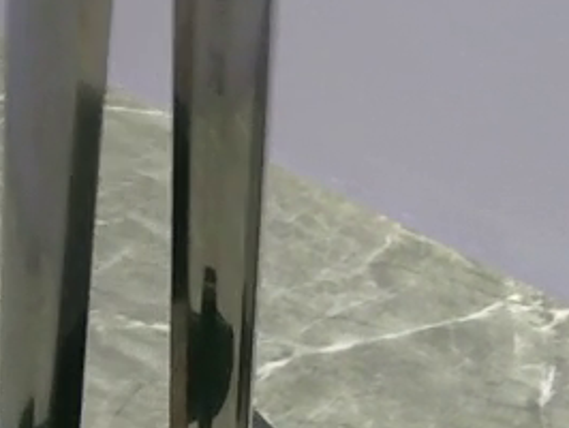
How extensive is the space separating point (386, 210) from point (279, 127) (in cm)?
8.0

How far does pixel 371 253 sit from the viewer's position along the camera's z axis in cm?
47.5

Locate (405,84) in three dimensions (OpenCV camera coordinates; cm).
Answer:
(6.3, -6.8, 47.7)

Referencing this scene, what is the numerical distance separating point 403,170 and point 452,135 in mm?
34

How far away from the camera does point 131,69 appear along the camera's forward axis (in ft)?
1.73

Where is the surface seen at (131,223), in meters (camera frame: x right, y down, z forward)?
(-0.080, 0.005, 0.435)

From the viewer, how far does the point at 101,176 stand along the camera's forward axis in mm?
458

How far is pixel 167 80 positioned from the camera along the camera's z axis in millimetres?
522

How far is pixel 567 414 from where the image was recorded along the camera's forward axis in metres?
0.42

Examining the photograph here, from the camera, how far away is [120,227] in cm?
43.1

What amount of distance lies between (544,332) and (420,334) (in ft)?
0.25

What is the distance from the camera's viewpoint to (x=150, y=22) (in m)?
0.51

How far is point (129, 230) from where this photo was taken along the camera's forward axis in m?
0.43

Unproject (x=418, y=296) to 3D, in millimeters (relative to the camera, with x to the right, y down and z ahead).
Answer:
(69, 45, 458)

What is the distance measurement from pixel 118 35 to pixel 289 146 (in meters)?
0.13

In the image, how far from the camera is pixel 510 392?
420 mm
